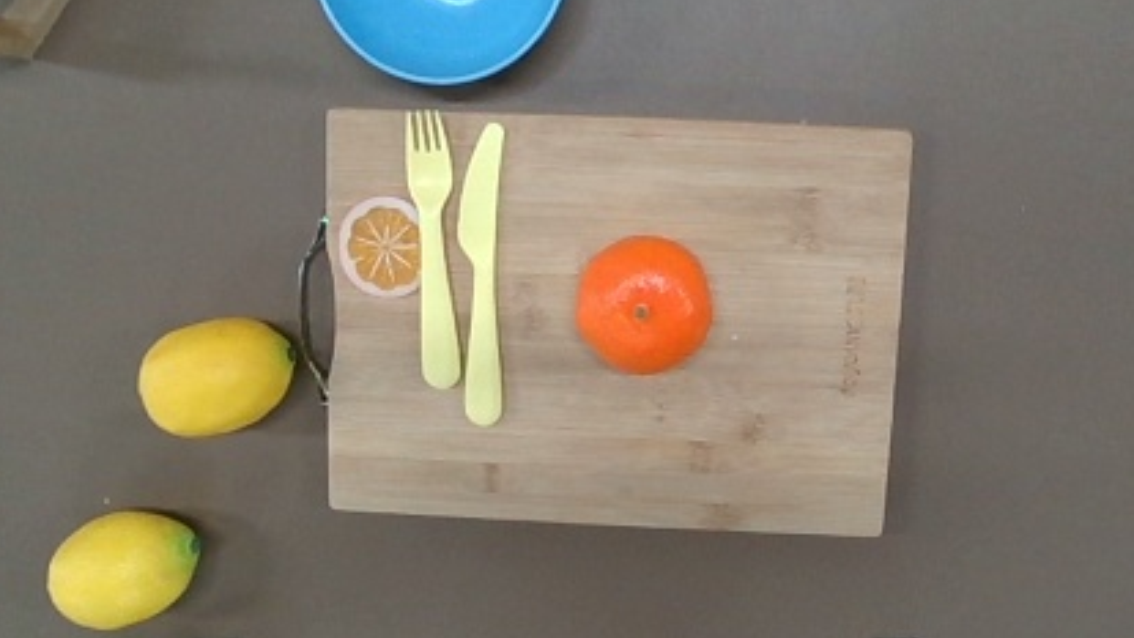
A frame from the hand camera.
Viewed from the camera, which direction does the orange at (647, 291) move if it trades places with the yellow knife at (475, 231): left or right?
Left.

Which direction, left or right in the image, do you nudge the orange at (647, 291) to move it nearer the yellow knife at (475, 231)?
Left.

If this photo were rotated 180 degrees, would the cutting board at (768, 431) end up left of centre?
Yes.

